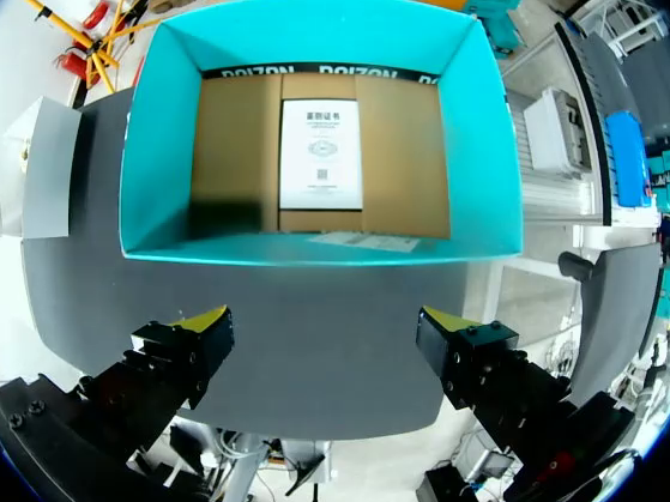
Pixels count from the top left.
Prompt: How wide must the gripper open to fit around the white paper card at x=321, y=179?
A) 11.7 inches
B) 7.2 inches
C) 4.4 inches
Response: C

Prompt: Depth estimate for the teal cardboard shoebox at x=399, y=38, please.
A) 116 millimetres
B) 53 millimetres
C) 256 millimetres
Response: C

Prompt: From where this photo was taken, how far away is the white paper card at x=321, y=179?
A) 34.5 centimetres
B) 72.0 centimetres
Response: A

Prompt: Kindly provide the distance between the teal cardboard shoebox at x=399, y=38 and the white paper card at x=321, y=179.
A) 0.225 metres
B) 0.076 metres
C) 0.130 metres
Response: A

